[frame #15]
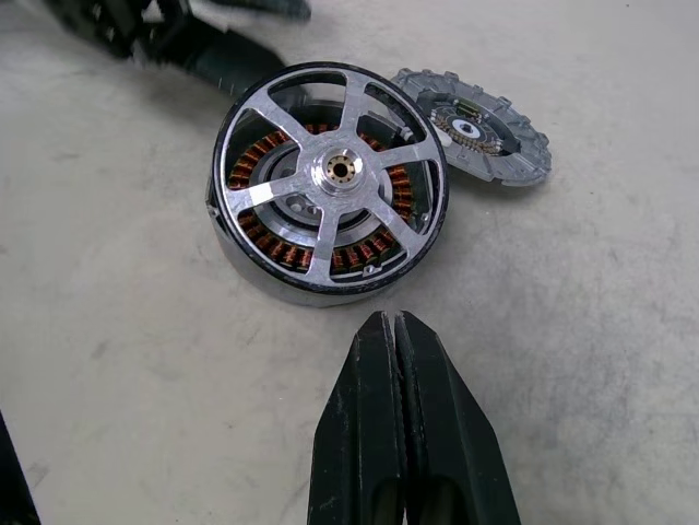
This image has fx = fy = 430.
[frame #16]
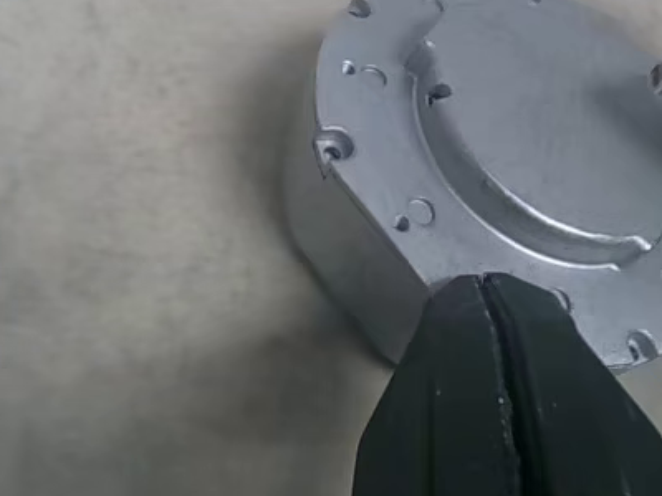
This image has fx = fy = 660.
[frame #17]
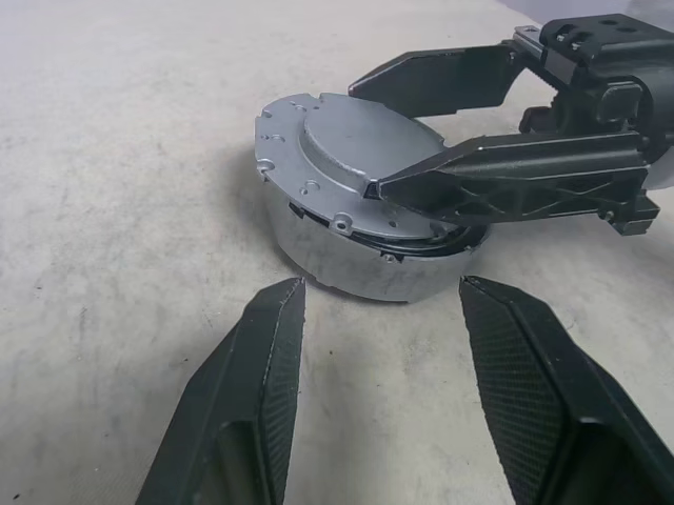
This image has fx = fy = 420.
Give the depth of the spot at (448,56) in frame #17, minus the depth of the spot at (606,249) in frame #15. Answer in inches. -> -1.5
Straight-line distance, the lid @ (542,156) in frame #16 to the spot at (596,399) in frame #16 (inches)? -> 2.3
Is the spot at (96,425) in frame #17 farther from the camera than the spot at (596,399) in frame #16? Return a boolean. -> true
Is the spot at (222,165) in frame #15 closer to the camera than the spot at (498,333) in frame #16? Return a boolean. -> false
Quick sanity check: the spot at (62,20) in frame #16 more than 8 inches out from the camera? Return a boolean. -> false
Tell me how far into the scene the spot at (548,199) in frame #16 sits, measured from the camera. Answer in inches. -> 4.2
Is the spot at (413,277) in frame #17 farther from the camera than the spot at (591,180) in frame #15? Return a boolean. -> false
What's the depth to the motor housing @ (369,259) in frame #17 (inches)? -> 5.3
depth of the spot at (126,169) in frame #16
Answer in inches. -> 4.6
